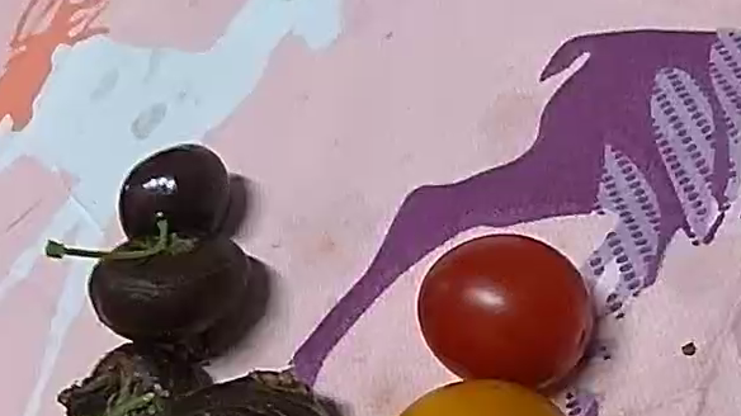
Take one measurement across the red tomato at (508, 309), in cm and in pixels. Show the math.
Physical span ~ 3.2 cm
Endpoints: (417, 293), (593, 324)
Span in pixels = sqrt((593 - 417)**2 + (324 - 293)**2) = 179 px
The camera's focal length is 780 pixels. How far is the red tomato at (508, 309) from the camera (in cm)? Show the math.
Distance = focal length * physical span / span in pixels = 780 * 3.2 / 179 = 13.9 cm
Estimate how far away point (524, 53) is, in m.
0.192
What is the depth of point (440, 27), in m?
0.207
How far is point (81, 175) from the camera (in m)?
0.228
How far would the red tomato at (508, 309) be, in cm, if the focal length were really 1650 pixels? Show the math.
Distance = focal length * physical span / span in pixels = 1650 * 3.2 / 179 = 29.5 cm
